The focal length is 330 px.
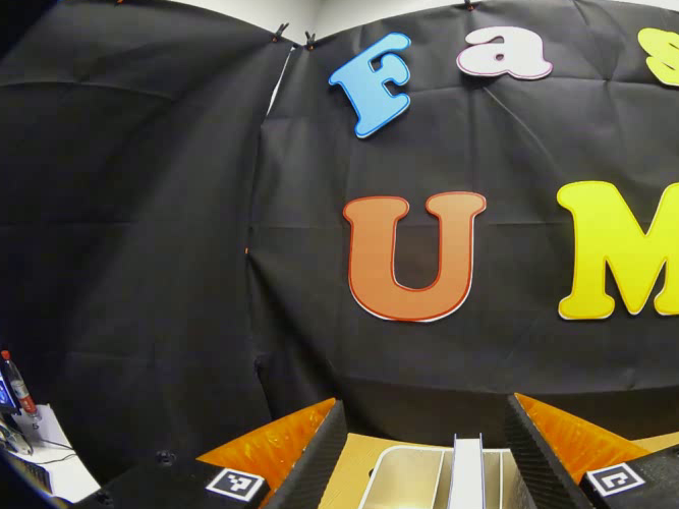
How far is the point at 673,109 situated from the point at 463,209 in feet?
1.921

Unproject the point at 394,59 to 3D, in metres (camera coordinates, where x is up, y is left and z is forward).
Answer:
(0.614, -0.107, 0.737)

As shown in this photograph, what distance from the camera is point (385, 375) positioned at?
0.644m

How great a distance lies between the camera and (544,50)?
1.719 feet

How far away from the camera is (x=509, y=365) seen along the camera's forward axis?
51.0cm

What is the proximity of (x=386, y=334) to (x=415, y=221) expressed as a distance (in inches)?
10.77

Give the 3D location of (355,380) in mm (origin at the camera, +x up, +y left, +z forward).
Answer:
(-320, -23, 680)

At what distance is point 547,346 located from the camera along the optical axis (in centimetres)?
47.6

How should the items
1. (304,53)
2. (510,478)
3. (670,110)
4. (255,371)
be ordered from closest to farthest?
(510,478), (670,110), (255,371), (304,53)

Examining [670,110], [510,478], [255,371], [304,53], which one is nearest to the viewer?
[510,478]

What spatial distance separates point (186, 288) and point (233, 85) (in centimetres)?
65.5

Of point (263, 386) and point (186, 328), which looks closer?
point (186, 328)

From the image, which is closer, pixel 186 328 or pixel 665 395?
pixel 665 395

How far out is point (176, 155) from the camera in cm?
71.5

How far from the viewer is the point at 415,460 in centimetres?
34.4

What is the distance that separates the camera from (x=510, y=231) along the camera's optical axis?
1.776ft

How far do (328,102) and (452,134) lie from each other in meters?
0.402

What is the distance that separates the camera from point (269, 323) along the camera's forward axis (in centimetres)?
79.1

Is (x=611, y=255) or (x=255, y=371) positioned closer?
(x=611, y=255)

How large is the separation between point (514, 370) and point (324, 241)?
1.666 ft

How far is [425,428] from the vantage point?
0.608m

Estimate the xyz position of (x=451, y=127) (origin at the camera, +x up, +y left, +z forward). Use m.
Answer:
(0.323, -0.229, 0.631)

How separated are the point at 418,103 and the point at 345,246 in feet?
1.402
